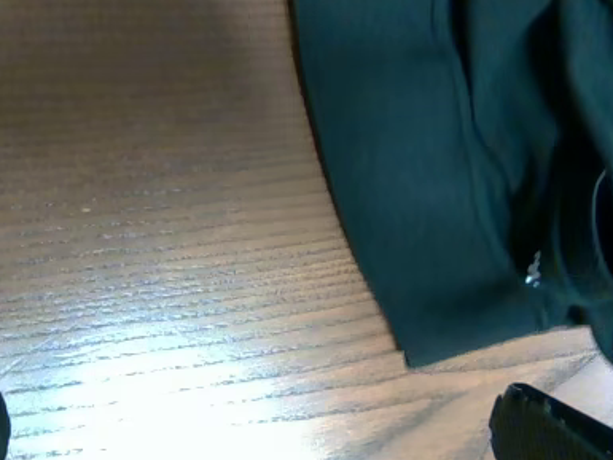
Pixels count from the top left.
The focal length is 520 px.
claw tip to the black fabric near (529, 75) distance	19.1 cm.
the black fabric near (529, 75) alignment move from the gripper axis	11.5 cm right, 3.6 cm up.
